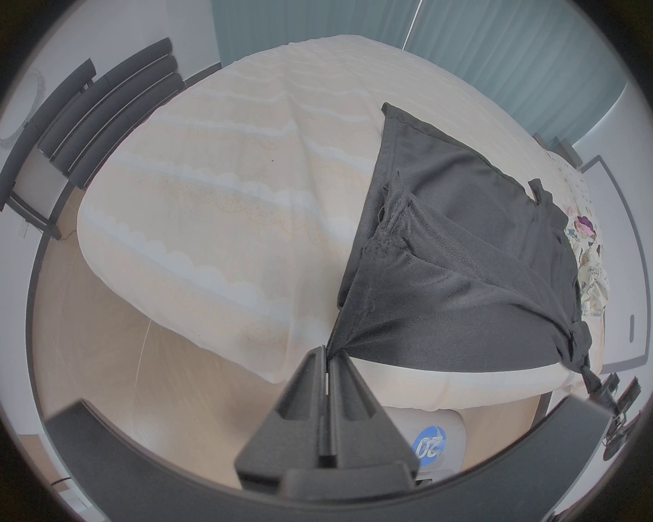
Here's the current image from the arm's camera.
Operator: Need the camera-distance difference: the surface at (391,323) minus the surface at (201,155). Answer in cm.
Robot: That's about -2.1 centimeters.
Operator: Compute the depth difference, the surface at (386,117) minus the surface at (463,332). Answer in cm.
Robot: 5.5 centimeters behind.
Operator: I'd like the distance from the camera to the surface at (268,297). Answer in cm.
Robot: Roughly 10.9 centimeters.
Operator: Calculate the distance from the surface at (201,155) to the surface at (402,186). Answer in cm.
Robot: Estimated: 19.5 centimeters.
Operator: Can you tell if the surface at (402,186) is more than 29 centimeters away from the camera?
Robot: No.
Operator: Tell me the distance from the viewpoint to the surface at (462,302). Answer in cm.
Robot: Its depth is about 12.6 centimeters.
